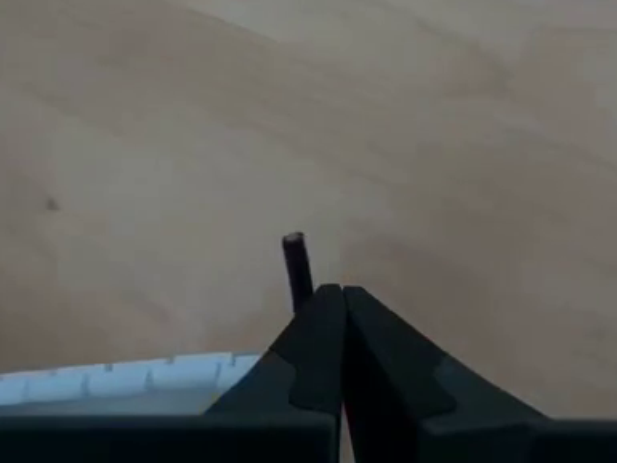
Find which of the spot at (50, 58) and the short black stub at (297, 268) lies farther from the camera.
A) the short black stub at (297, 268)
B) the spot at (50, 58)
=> B
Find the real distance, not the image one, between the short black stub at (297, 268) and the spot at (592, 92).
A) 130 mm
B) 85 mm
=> B
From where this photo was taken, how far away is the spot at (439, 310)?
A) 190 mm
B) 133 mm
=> B
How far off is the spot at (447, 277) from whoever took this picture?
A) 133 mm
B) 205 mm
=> A
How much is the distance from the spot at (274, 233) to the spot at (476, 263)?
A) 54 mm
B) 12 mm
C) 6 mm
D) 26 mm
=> A
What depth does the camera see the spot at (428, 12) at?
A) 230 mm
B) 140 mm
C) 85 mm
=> B
